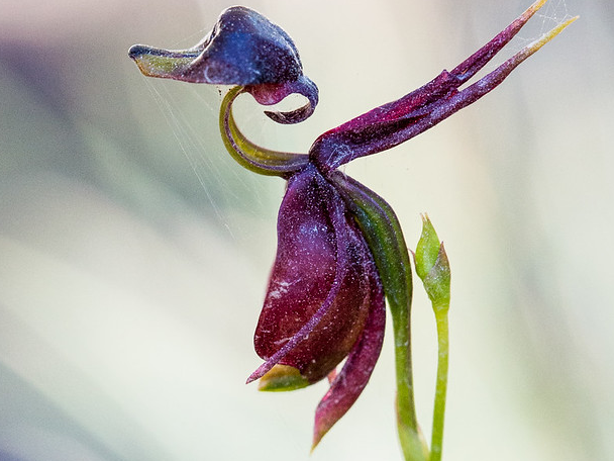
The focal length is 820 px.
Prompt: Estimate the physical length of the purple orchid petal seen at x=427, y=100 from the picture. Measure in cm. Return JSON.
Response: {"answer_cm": 1.3}

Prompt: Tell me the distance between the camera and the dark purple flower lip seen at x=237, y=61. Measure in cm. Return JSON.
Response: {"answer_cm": 3.4}

